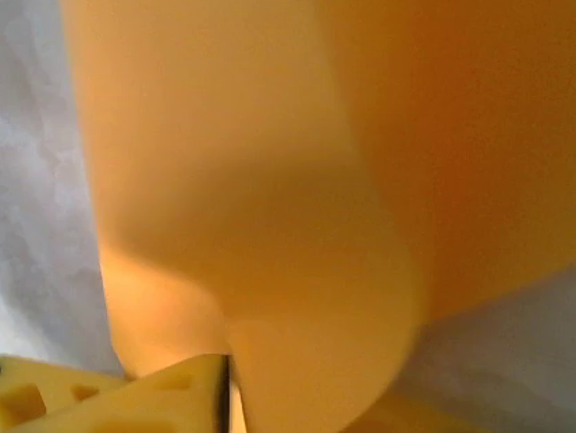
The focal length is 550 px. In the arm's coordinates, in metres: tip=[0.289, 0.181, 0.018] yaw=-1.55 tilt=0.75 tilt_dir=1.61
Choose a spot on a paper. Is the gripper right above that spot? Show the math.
Paper: pixel (354, 113)
Where the gripper would land: (277, 354)
Error right in the image ~ 0.012 m
Error up in the image ~ 0.050 m
Image right, in the arm's axes = (cos(yaw), sin(yaw)) = (cos(-1.55), sin(-1.55)) = (0.021, -1.000)
Image up, in the arm's axes = (-sin(yaw), cos(yaw)) = (1.000, 0.021)
Move = error right * image right + error up * image up = 0.012 * (0.021, -1.000) + 0.050 * (1.000, 0.021) = (0.050, -0.011) m
Goal = tip + move = (0.289, 0.181) + (0.050, -0.011) = (0.339, 0.170) m
Distance to move = sqrt(0.050**2 + (-0.011)**2) = 0.051 m
Lined up (within 0.02 m)? 0.051 >= 0.02, so no
